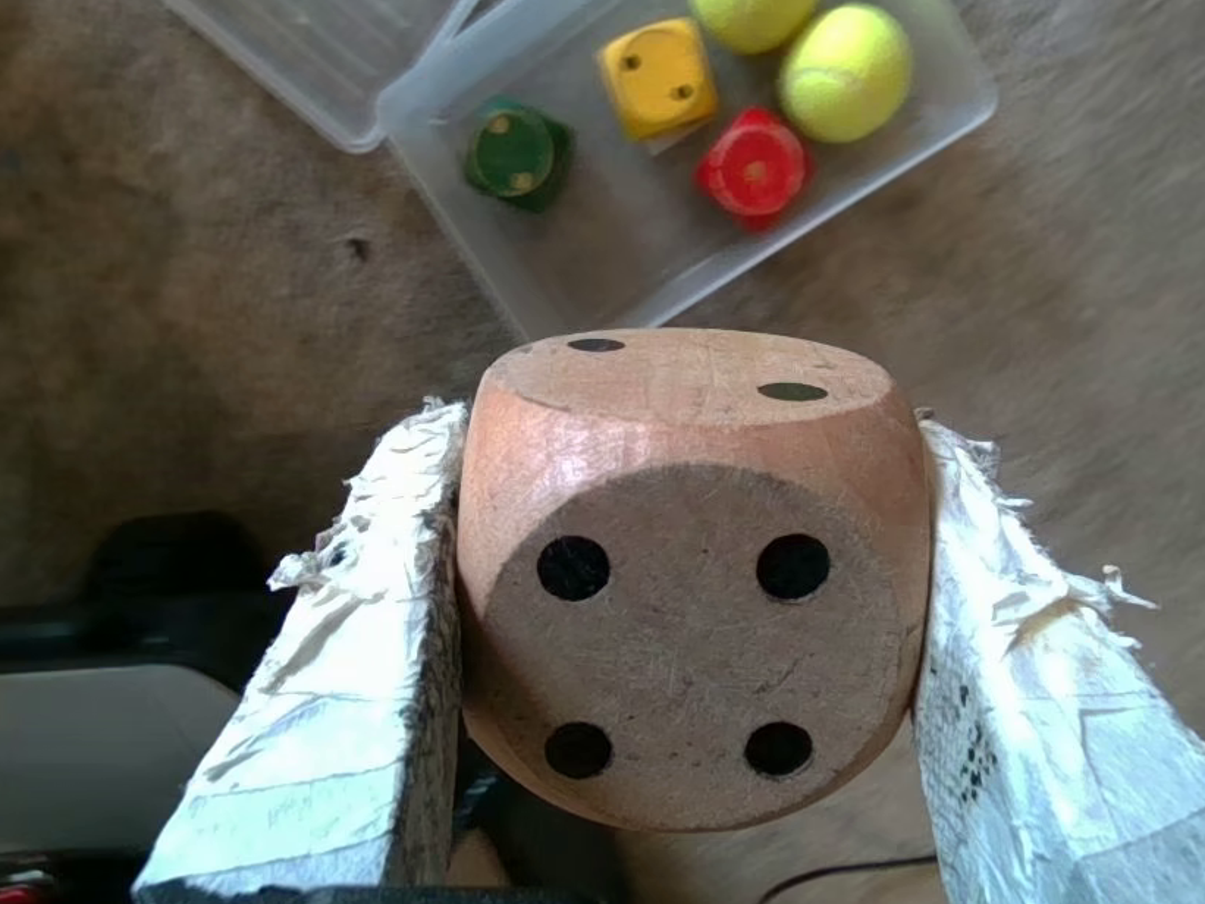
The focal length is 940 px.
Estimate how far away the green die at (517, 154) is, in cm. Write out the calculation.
Physical size ≈ 5.5 cm
Opposite edges: (471, 138), (566, 172)
Apparent size = √((566 − 471)² + (172 − 138)²) = 101 px
Depth = focal length × physical size ÷ apparent size = 940 × 5.5 ÷ 101 = 51.2 cm
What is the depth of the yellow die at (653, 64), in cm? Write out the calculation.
Physical size ≈ 5.4 cm
Opposite edges: (641, 28), (675, 129)
Apparent size = √((675 − 641)² + (129 − 28)²) = 107 px
Depth = focal length × physical size ÷ apparent size = 940 × 5.4 ÷ 107 = 47.4 cm
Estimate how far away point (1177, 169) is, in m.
0.532
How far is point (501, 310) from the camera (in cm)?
58.5
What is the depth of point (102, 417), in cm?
63.8
